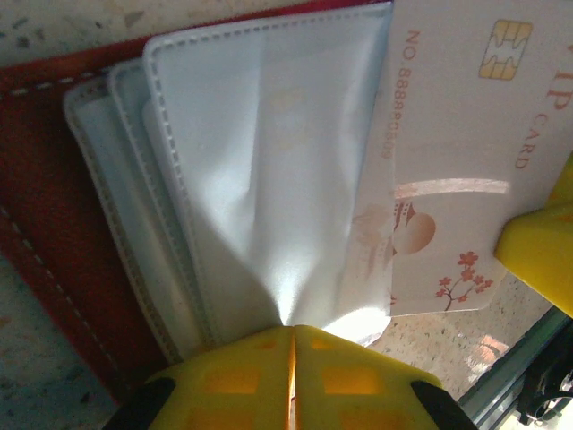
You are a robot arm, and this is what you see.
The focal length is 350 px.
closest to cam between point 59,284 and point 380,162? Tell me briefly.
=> point 59,284
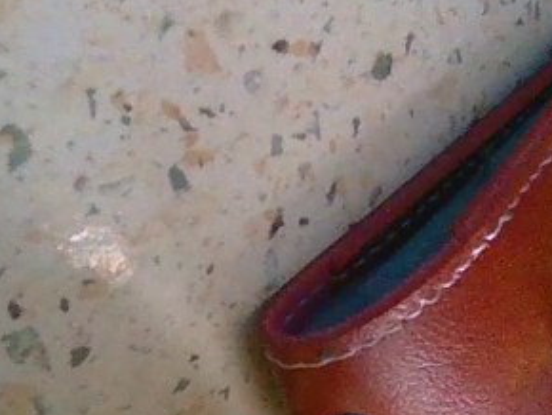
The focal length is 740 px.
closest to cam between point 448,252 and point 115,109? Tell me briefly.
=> point 115,109
